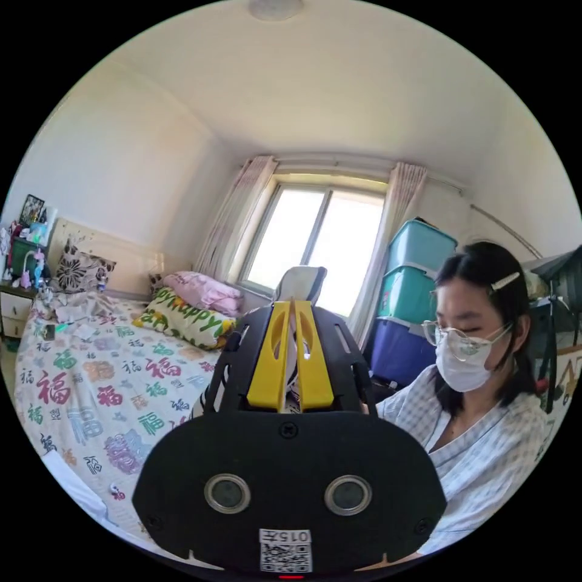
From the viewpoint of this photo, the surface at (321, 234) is 77.6 in away.
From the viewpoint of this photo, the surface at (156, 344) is 40.2 in away.
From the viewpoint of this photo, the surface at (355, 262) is 69.7 in away.
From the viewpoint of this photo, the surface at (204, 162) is 71.9 in away.
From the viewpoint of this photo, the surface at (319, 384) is 2.7 in away.
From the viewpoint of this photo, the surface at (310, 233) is 78.4 in away.
